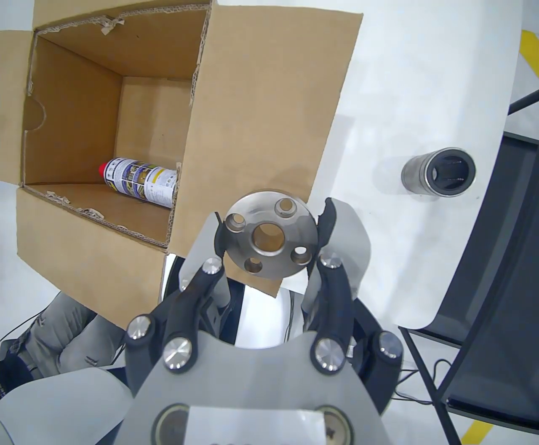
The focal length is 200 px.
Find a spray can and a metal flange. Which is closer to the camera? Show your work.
Spray can: at (141, 181), depth ≈ 31.5 cm
Metal flange: at (286, 232), depth ≈ 11.1 cm
Compare the depths: 11.1 < 31.5
Closer to the camera: metal flange
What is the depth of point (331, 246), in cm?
8.1
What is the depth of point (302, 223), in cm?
10.8
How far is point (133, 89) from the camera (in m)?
0.372
